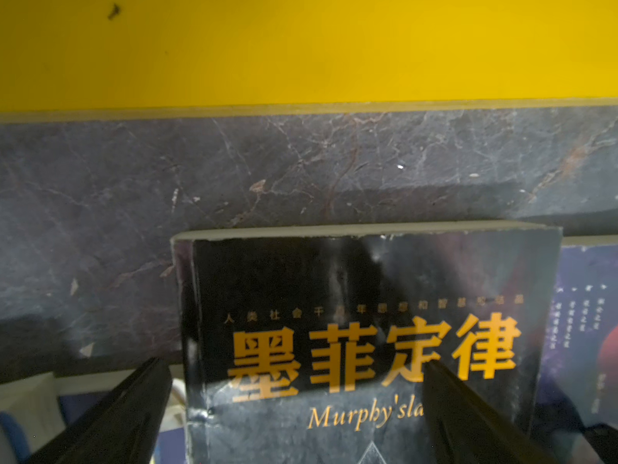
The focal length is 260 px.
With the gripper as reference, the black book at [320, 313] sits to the right.
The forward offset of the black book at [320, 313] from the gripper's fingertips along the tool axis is 8 millimeters.
